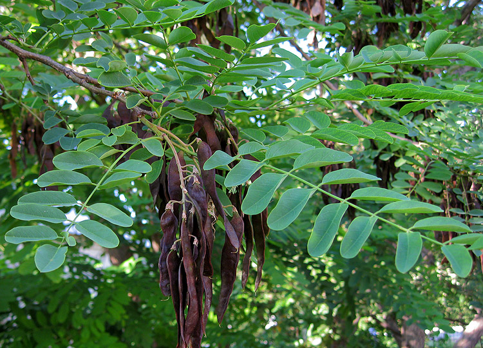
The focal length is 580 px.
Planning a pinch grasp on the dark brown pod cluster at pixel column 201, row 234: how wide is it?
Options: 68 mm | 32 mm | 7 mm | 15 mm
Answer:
68 mm
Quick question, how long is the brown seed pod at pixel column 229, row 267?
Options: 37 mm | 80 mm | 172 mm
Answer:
80 mm
